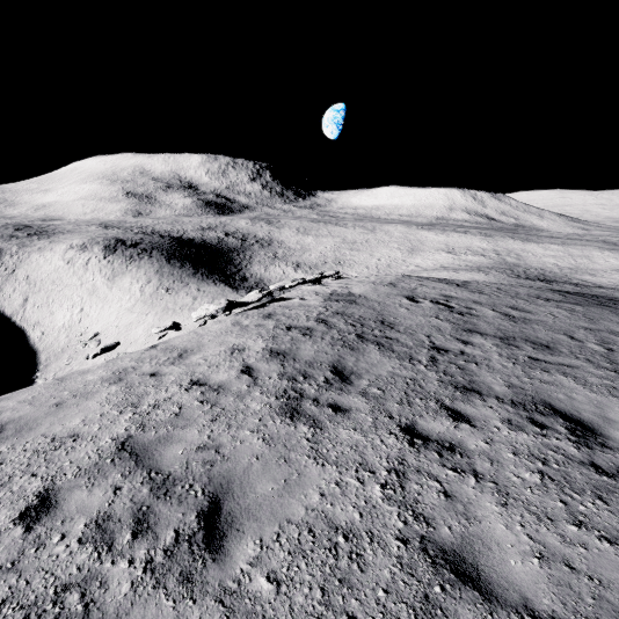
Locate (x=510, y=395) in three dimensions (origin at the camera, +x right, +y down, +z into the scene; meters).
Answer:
(3.77, 1.62, 6.93)

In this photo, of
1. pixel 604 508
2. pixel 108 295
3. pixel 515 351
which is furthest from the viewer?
pixel 108 295

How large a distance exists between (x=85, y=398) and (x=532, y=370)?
30.0 feet

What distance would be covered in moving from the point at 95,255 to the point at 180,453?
77696mm

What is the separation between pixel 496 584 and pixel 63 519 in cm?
435

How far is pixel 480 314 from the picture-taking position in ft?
41.6

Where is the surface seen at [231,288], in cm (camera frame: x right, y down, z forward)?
(-1427, -392, 6785)

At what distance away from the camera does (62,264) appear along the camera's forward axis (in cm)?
6856

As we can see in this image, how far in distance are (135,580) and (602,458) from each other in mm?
5941

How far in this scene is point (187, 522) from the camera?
13.1ft

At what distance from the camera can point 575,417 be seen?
20.4ft

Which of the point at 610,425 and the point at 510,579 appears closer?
the point at 510,579

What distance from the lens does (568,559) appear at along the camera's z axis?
3.65m

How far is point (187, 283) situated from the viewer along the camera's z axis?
67519mm

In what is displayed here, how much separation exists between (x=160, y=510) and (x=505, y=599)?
348cm

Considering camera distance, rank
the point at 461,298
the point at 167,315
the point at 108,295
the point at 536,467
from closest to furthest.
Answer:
the point at 536,467
the point at 461,298
the point at 167,315
the point at 108,295

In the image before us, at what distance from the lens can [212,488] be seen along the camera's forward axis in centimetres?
448

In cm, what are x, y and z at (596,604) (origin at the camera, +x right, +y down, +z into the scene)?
(249, 255, 323)

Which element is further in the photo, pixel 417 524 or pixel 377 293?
pixel 377 293

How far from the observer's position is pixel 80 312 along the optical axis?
203ft

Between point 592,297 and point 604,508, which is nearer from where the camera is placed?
point 604,508

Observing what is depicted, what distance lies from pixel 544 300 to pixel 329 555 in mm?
15432

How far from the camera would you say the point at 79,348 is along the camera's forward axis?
55397mm
